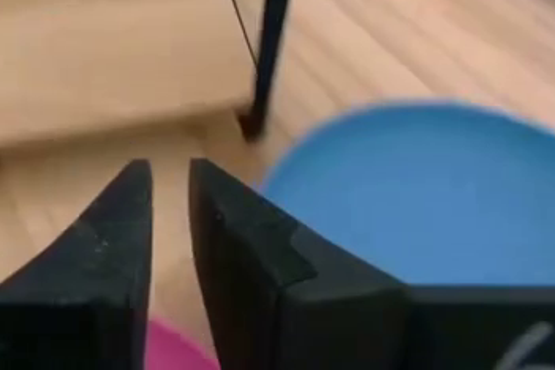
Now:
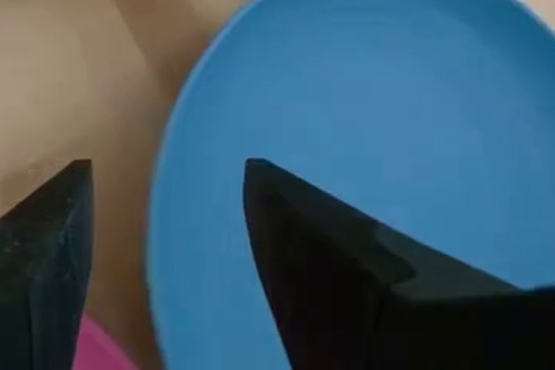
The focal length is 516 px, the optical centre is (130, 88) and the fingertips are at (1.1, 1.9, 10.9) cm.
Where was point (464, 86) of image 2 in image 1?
[484, 179]
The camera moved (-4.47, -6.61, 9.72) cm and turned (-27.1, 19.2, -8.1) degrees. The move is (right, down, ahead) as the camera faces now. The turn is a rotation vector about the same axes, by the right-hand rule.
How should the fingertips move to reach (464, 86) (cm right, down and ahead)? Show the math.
Match in image 1: (484, 179)
Lens distortion: small
Without the rotation = (484, 179) rotated by (27.1, -19.2, 8.1) degrees = (274, -35)
Disparity in x = 274 - 464 = -190 px
Pixels from centre = 274 - 130 = 144 px
Depth = (focal length * move right - pixels from centre * move ahead) / disparity = (516 * (-4.47) - 144 * 9.72) / (-190) = (-2306.52 - 1399.68) / (-190) = -3706.2 / (-190) = 19.5 cm
Right of the camera: about 12.8 cm
Down from the camera: about -0.1 cm
Offset = (right, down, depth) - fingertips = (12.8, -0.1, 19.5) - (1.1, 1.9, 10.9) = (11.7, -2.0, 8.6) cm
Would the fingertips close on that exact spot? no
